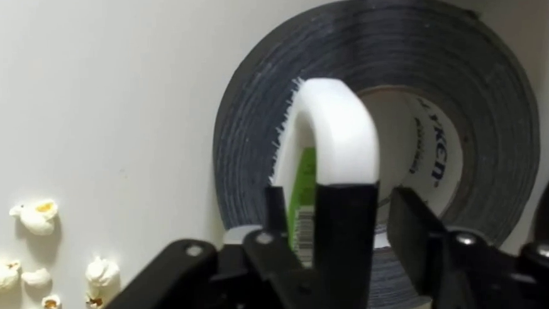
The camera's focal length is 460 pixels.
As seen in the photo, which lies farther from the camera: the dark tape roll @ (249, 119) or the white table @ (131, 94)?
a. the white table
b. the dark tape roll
a
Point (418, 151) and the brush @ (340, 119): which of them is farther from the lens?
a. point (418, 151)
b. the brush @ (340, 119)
a
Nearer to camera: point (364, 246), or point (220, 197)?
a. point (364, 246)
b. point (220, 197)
a
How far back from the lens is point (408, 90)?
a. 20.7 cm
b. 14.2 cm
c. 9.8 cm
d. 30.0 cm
a
